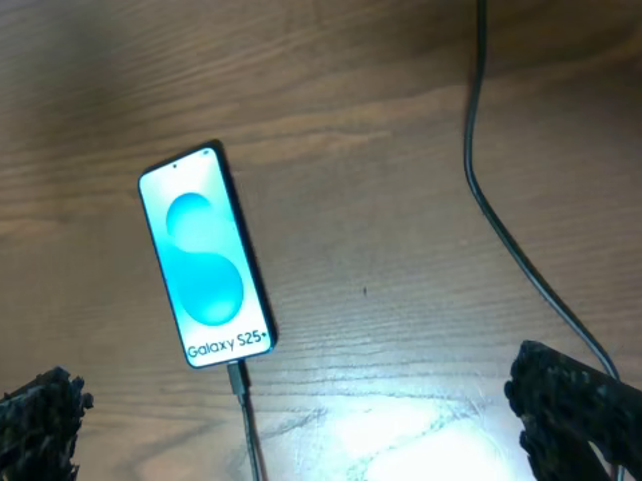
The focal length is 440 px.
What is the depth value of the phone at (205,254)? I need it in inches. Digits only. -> 12.5
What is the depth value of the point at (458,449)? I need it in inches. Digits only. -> 11.4
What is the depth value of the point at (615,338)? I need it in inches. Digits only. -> 10.5
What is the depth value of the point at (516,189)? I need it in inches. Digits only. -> 10.9
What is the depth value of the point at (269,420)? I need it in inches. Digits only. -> 12.5
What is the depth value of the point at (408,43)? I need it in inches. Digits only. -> 11.4
